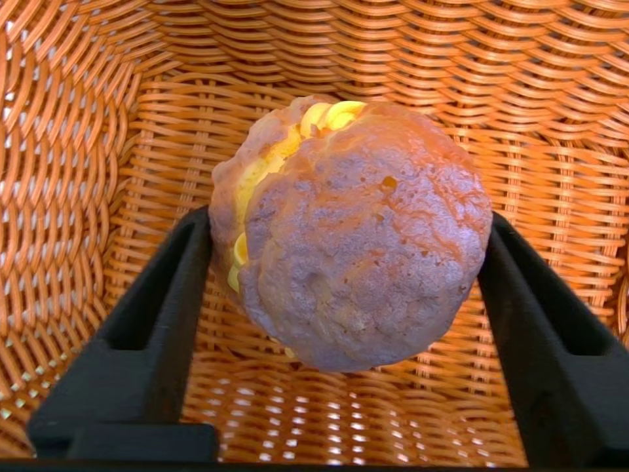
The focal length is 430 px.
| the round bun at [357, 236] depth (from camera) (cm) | 9 |
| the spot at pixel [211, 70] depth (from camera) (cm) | 19 |
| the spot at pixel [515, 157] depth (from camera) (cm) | 19 |
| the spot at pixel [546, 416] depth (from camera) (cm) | 8 |
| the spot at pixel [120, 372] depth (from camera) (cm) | 7 |
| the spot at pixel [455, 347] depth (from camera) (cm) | 19 |
